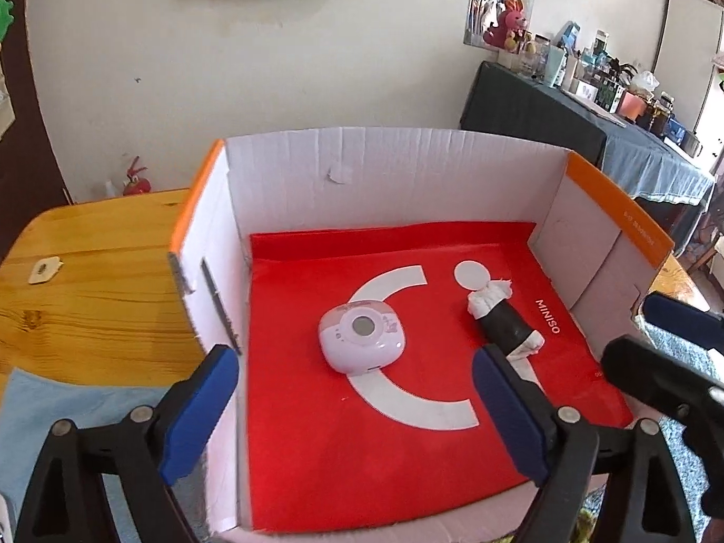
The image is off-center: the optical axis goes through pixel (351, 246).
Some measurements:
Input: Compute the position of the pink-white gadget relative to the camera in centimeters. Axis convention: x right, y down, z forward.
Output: (0.3, 4.4, 18.7)
